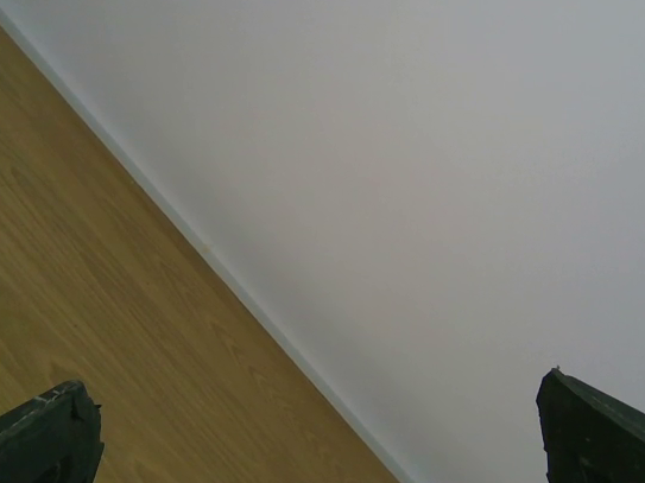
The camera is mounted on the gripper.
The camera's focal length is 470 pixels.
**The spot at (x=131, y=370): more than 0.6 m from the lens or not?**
No.

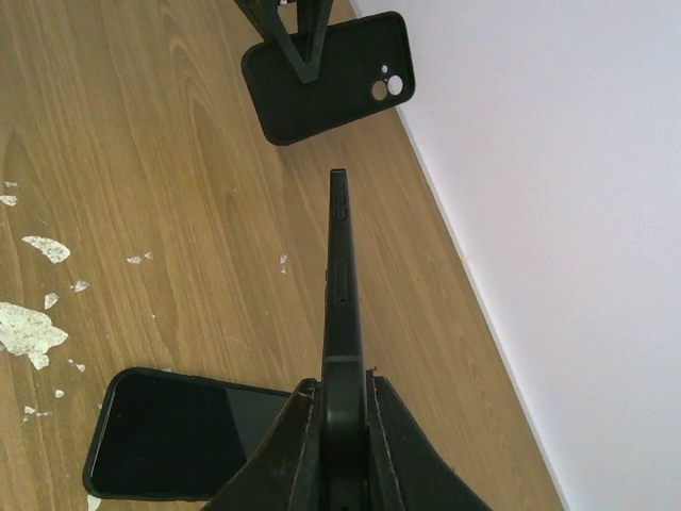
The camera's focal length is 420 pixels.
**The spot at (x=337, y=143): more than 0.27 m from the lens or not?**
Yes.

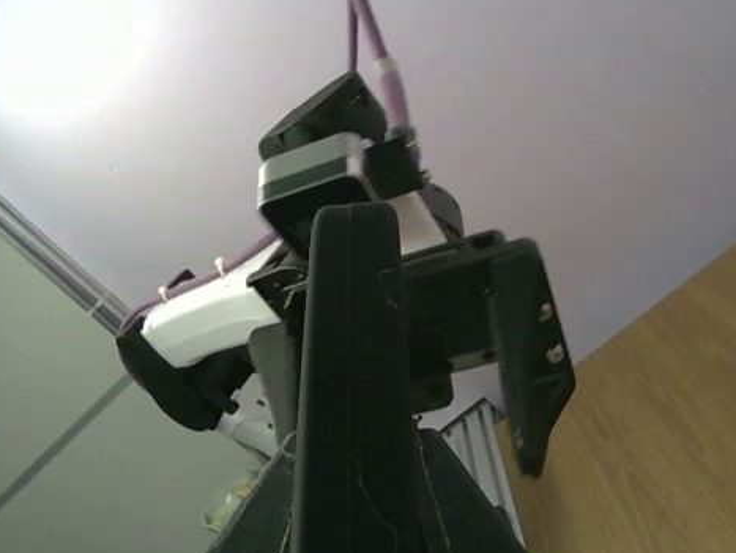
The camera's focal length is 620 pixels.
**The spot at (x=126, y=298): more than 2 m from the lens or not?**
No.

